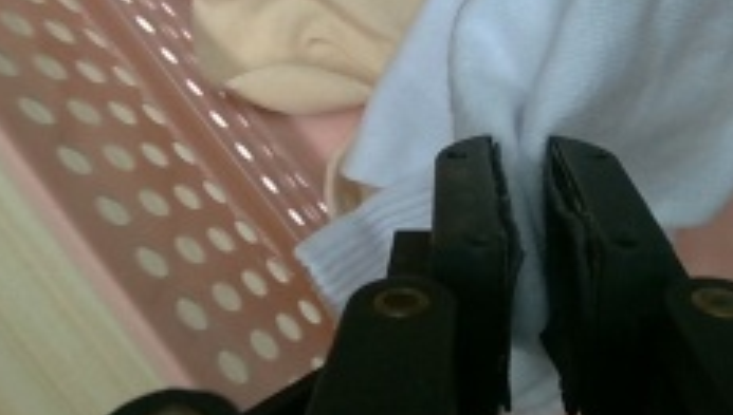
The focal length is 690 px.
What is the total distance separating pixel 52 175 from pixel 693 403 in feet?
0.46

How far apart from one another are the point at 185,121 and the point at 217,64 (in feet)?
0.07

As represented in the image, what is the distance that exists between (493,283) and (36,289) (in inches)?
8.55

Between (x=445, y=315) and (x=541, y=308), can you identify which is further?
(x=541, y=308)

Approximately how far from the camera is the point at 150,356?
151 millimetres

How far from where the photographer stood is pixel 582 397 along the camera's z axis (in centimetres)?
7.9

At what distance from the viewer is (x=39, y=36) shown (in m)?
0.19

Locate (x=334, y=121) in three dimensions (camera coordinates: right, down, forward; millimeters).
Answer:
(-9, -27, 219)

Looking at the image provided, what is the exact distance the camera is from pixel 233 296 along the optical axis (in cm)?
18.1

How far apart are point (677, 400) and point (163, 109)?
18.5 centimetres

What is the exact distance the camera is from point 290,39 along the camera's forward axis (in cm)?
21.5

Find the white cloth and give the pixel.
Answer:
(674, 42)

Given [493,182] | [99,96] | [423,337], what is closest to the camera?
[423,337]

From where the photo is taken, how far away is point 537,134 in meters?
0.11

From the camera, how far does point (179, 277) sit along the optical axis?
0.552ft

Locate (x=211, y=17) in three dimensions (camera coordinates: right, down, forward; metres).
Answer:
(-0.048, -0.060, 0.221)

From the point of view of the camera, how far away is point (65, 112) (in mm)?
178

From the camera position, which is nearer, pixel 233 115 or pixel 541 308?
pixel 541 308
